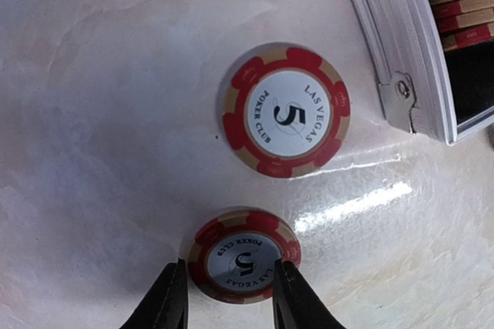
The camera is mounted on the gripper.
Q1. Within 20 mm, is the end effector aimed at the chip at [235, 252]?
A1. Yep.

